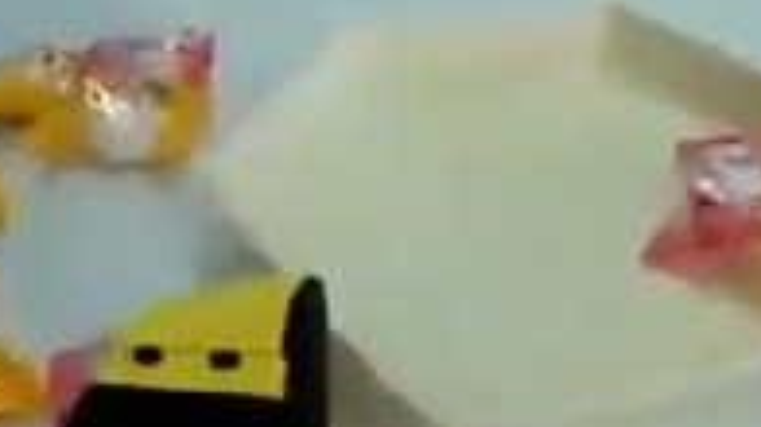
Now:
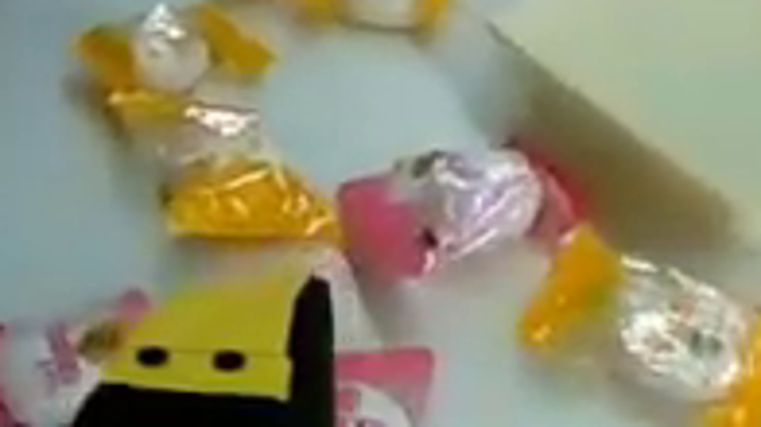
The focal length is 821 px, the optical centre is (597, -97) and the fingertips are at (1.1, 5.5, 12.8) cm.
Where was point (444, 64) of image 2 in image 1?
[183, 207]
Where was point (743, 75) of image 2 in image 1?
[509, 210]
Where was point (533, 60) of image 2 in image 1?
[241, 221]
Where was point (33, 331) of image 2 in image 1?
out of view
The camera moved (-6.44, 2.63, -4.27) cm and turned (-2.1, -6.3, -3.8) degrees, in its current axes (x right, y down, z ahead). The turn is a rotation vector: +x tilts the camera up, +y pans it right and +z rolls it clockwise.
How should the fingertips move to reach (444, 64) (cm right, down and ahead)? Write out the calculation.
In image 1: (183, 207)
Lens distortion: too large to triangulate
Estimated depth ≈ 30.8 cm
Right of the camera ≈ -5.9 cm
Down from the camera ≈ 6.2 cm
Offset = (right, down, depth) - fingertips = (-5.9, 6.2, 30.8) - (1.1, 5.5, 12.8) = (-7.0, 0.7, 18.0) cm
Between the fingers? no
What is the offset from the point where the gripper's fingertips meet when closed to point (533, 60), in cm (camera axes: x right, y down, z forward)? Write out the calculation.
In image 1: (241, 221)
Lens distortion: too large to triangulate
Estimated depth ≈ 26.2 cm
Right of the camera = (x - centre x) * depth / focal length = (533 - 597) * 26.2 / 821 = -2.0 cm
Down from the camera = (y - centre y) * depth / focal length = (60 - (-97)) * 26.2 / 821 = 5.0 cm
Offset = (right, down, depth) - fingertips = (-2.0, 5.0, 26.2) - (1.1, 5.5, 12.8) = (-3.1, -0.5, 13.4) cm
Between the fingers? no
